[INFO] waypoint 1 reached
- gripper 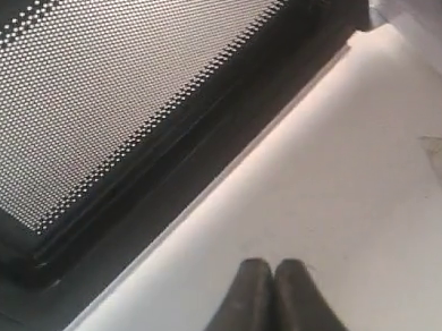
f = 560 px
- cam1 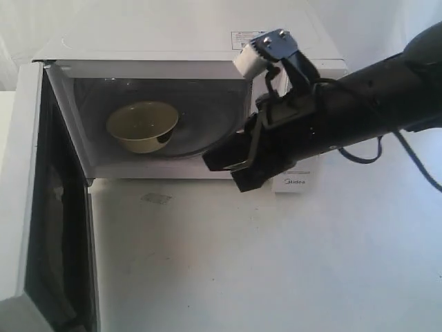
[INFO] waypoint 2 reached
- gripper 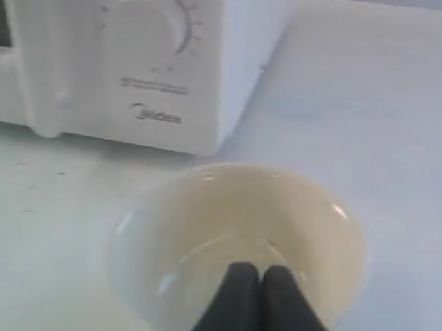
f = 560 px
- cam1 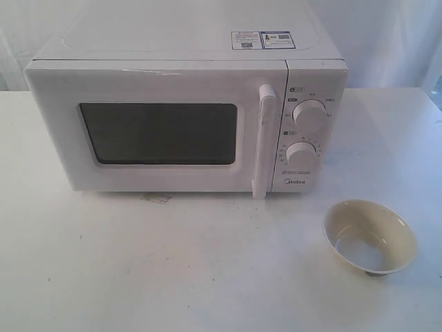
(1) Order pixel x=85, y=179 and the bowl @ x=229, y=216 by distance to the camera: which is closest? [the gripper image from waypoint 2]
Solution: the bowl @ x=229, y=216
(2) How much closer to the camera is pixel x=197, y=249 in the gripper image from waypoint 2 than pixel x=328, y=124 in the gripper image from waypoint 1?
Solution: 0.061 metres
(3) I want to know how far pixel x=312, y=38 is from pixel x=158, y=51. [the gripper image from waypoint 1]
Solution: 0.132 metres
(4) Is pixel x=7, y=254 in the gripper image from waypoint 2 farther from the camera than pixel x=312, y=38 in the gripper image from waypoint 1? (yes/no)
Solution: no
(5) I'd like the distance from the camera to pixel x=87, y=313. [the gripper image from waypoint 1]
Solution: 0.366 metres
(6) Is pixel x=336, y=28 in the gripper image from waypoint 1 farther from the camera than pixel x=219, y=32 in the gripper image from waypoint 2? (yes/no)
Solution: yes
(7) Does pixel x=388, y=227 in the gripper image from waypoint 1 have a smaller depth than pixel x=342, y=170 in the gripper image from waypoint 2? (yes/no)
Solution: yes
